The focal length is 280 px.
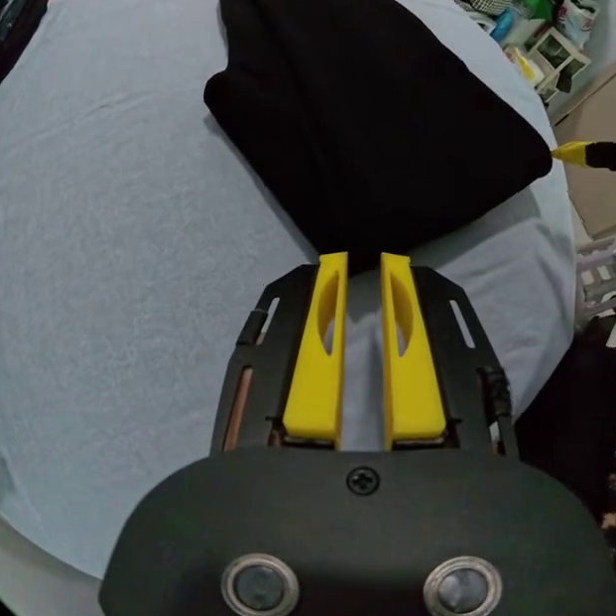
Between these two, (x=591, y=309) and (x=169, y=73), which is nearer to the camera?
(x=169, y=73)

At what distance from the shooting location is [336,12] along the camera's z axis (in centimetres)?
22.2

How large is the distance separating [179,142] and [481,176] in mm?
292

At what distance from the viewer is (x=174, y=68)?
0.222 m

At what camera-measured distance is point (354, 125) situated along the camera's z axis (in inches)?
8.10

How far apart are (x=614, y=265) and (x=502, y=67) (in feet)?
4.195

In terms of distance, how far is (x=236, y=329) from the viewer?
20.6cm

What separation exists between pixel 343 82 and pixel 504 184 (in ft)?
0.638

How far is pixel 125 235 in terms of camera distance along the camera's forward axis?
19.9cm

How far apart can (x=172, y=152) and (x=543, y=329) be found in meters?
0.427

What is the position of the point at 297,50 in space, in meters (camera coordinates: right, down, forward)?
(-0.024, -0.254, 0.208)

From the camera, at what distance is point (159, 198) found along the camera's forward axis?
0.207 meters

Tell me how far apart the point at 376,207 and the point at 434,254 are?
0.252 ft

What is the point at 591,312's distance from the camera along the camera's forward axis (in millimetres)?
1163

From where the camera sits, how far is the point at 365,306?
0.716 ft

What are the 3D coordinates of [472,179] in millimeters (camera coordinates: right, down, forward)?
(155, -121, 217)

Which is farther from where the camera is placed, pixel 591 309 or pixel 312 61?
pixel 591 309

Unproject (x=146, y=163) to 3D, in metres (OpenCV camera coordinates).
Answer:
(-0.149, -0.119, 0.208)

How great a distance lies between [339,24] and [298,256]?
0.292 metres

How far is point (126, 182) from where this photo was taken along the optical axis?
0.667 feet

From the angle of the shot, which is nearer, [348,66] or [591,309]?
[348,66]
